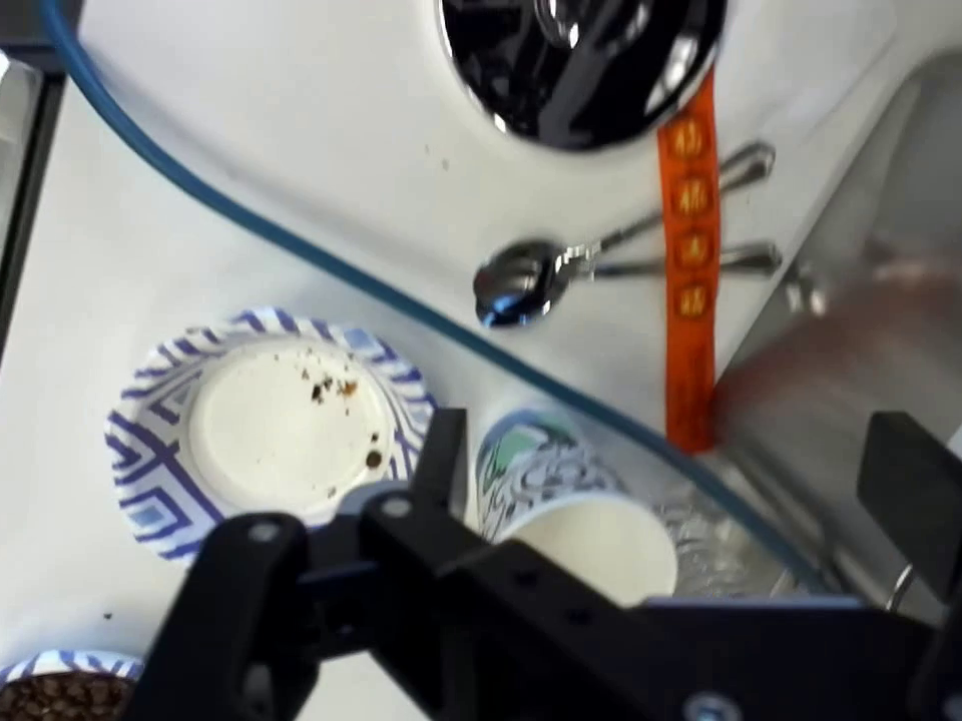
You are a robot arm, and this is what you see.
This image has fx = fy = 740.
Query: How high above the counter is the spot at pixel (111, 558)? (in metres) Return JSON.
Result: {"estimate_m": 0.000}
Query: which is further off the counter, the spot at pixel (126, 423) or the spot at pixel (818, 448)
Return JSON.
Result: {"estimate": "spot at pixel (818, 448)"}
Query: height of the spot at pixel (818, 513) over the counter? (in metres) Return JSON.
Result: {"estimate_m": 0.107}
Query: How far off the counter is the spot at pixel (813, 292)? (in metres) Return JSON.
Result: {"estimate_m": 0.023}
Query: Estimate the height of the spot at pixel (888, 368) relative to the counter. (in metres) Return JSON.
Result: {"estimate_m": 0.096}
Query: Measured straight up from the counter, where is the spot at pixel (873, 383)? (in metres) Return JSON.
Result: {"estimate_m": 0.092}
